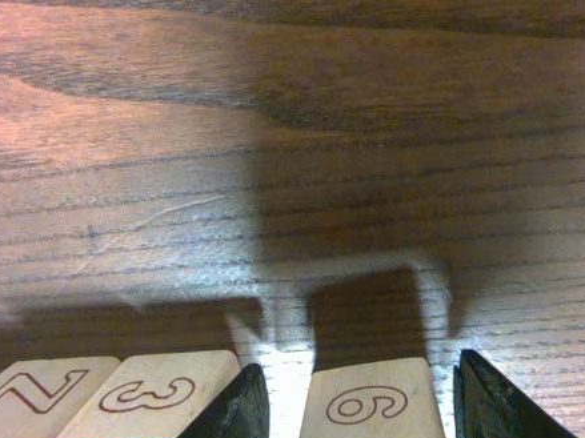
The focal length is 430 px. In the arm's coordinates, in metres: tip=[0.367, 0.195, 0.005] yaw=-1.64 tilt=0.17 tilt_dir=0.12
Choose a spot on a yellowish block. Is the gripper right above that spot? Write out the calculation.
Yellowish block: at (368, 413)
Going straight down, the gripper lands at: (349, 396)
Offset right in the picture: about 0.004 m
Offset up in the picture: about 0.000 m
Picture right, in the arm's axes = (cos(yaw), sin(yaw)) = (cos(-1.64), sin(-1.64)) = (-0.069, -0.998)
Picture up, in the arm's axes = (-sin(yaw), cos(yaw)) = (0.998, -0.069)
Move = offset right * picture right + offset up * picture up = 0.004 * (-0.069, -0.998) + 0.000 * (0.998, -0.069) = (0.000, -0.004) m
Goal = tip + move = (0.367, 0.195) + (0.000, -0.004) = (0.367, 0.191) m
Distance to move = sqrt(0.000^2 + (-0.004)^2) = 0.004 m
Lined up (within 0.02 m)? 0.004 < 0.02, so yes
